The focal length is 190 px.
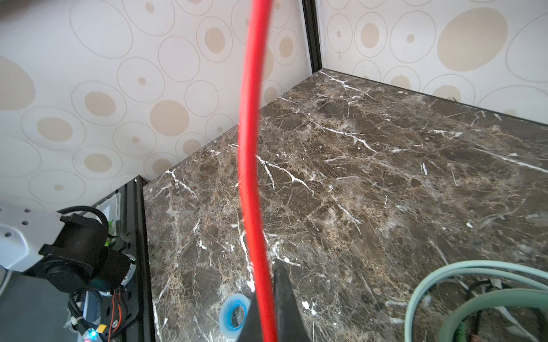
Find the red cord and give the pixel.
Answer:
(252, 148)

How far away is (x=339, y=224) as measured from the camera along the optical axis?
0.32 m

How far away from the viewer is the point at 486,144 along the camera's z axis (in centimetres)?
33.5

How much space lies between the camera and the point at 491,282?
228 millimetres

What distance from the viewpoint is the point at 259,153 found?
0.50m

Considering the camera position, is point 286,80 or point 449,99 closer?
point 449,99

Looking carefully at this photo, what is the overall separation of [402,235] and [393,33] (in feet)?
1.54

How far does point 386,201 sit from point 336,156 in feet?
0.44

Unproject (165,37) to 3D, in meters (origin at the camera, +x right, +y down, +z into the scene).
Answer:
(-0.274, -0.313, 0.489)

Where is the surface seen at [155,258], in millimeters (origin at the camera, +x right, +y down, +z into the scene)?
(-242, 172, 392)

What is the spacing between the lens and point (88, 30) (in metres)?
0.41

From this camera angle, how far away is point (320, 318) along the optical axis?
0.829 feet

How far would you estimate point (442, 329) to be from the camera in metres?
0.20

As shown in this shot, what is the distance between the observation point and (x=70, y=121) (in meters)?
0.47

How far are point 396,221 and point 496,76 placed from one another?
1.152 feet

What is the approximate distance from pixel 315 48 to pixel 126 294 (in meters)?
0.83

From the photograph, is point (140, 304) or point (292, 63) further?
point (292, 63)

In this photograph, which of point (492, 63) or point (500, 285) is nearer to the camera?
point (500, 285)
